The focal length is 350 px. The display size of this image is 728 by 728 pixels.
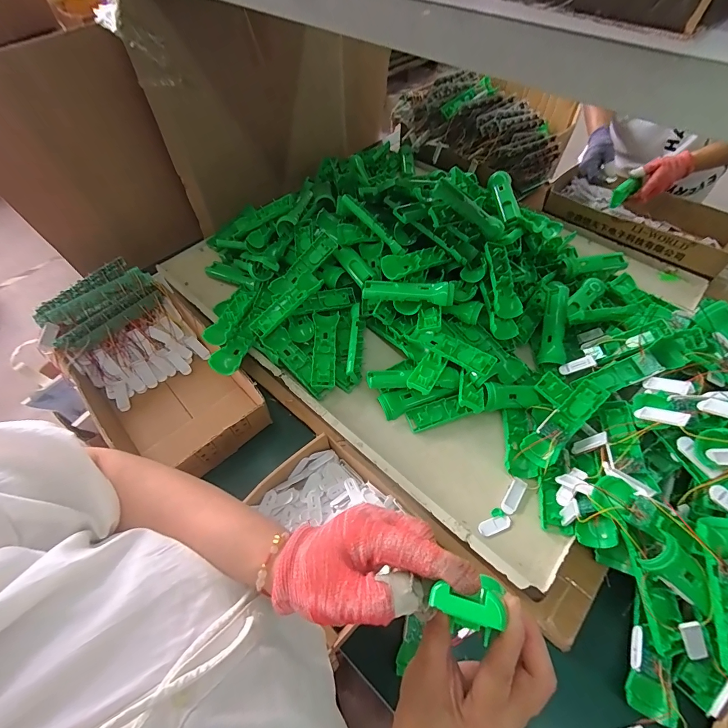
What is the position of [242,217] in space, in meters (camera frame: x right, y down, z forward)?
(-0.252, -0.304, 0.737)

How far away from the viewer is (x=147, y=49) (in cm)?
46.2

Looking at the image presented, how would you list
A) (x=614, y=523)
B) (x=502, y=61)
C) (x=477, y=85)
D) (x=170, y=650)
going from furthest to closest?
(x=477, y=85), (x=614, y=523), (x=502, y=61), (x=170, y=650)

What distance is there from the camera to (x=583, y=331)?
67.2cm

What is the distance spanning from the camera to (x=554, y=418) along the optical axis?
0.557 meters

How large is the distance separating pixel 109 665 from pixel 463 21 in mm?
488

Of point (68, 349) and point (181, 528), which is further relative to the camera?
point (68, 349)

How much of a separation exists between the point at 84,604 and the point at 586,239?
3.252 ft

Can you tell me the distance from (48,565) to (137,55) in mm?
586

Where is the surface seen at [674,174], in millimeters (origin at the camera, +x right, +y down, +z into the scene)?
(619, -376, 706)

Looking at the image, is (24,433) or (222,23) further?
(222,23)

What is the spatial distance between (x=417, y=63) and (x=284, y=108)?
64.21 inches

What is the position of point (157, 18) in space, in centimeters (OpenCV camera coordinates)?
(-24.5, -40.9, 42.0)

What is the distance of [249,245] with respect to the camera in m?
0.713

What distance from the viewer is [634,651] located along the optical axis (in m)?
0.436

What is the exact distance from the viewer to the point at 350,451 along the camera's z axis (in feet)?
1.901

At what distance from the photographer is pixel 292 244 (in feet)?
2.305

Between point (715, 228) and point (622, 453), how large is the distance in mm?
625

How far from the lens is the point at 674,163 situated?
0.696 metres

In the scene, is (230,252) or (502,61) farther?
(230,252)

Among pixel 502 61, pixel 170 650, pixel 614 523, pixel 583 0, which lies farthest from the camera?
pixel 614 523

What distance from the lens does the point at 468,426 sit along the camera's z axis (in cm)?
59.0

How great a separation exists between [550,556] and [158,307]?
74.8 centimetres
